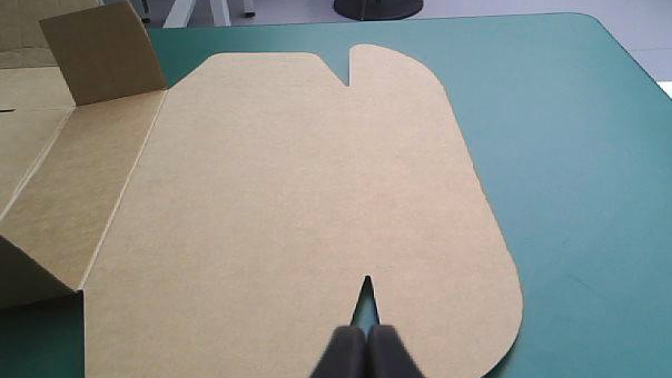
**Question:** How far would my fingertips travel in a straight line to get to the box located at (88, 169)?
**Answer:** 40.6 cm

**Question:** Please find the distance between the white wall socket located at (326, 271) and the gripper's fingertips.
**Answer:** white wall socket not visible

